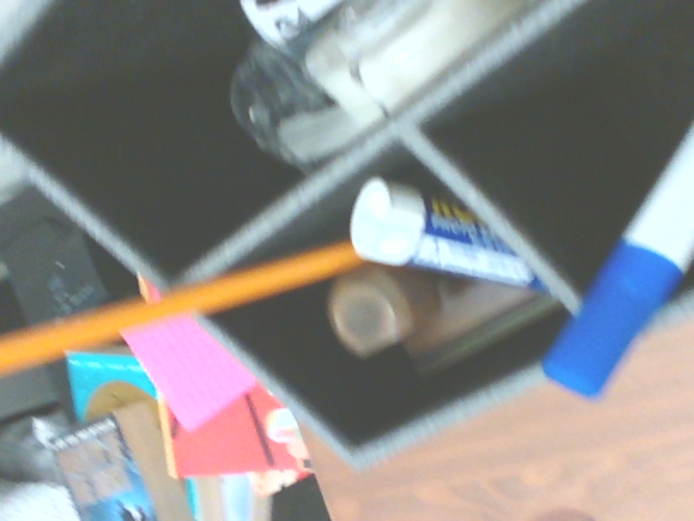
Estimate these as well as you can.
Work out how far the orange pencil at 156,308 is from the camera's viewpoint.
Depth: 238 millimeters.
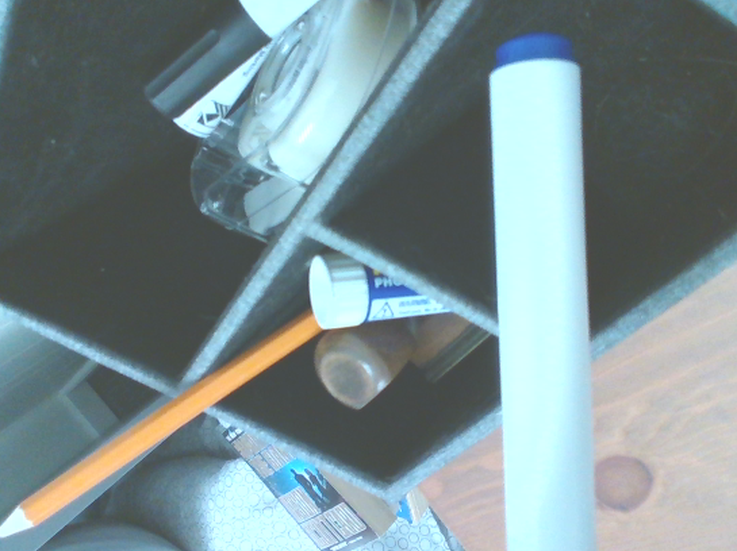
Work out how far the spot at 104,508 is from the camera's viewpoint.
Depth: 1333 millimeters.
